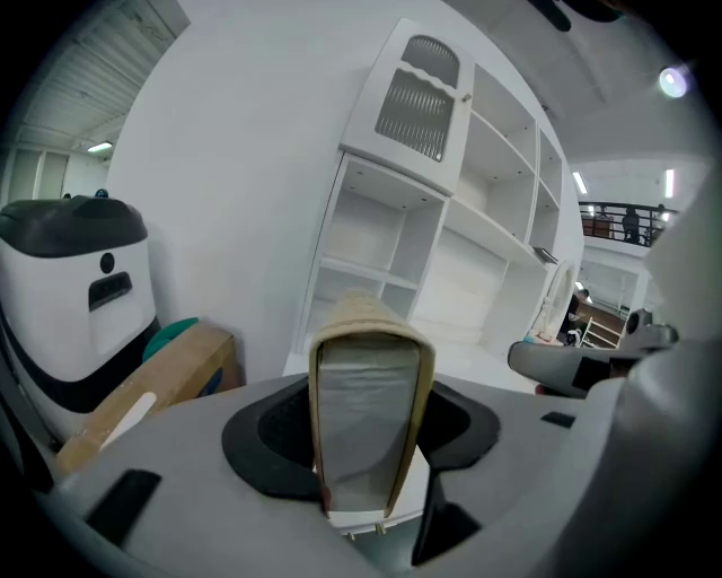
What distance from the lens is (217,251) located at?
513 mm

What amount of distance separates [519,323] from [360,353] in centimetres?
99.1

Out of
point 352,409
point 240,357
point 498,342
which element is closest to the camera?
point 352,409

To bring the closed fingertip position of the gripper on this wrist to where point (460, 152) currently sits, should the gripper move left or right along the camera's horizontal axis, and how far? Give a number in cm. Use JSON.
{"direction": "right", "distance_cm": 25.0}

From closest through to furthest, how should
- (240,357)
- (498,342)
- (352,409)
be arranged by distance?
(352,409)
(240,357)
(498,342)

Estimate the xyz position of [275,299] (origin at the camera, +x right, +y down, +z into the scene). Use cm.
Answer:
(-32.8, 4.1, 60.4)

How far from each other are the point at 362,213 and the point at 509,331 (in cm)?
91.1

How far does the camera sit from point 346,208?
22.06 inches

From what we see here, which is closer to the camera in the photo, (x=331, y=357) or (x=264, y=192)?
(x=331, y=357)

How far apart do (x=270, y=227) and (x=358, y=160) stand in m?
0.385

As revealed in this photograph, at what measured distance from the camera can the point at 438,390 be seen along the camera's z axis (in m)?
0.074

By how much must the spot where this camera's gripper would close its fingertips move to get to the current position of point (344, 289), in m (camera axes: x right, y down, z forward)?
(-0.075, -0.051, 0.530)

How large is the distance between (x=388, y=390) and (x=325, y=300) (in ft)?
1.911

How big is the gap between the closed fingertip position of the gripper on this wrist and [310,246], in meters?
0.308

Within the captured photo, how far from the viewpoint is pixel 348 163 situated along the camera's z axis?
32.2cm

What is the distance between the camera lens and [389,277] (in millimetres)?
420

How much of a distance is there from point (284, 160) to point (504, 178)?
0.910 metres

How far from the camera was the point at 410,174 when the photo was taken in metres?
0.342

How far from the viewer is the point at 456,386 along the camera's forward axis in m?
0.076

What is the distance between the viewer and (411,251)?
1.674 feet

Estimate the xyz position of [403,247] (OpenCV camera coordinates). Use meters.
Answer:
(0.141, -0.141, 0.567)

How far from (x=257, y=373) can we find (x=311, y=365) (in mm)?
837

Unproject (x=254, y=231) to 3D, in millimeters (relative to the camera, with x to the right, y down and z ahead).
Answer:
(-381, -202, 528)

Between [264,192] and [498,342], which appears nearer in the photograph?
[264,192]

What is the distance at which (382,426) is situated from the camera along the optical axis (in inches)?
2.89

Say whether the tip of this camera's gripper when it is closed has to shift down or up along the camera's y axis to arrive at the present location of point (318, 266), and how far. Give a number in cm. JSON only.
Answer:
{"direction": "up", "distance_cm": 10.2}

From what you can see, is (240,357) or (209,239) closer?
(209,239)
